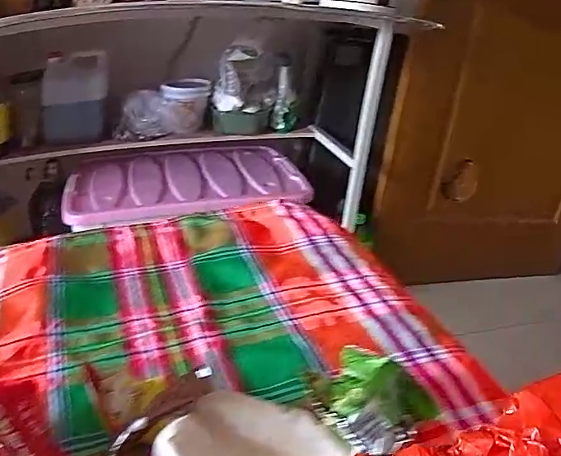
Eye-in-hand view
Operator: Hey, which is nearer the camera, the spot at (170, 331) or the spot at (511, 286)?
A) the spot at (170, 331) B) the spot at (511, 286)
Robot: A) the spot at (170, 331)
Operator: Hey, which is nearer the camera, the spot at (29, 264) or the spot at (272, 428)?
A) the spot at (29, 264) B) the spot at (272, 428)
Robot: B) the spot at (272, 428)
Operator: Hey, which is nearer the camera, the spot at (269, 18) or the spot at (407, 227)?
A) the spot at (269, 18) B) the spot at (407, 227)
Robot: A) the spot at (269, 18)
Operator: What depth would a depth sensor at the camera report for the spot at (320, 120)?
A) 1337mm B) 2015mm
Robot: A) 1337mm
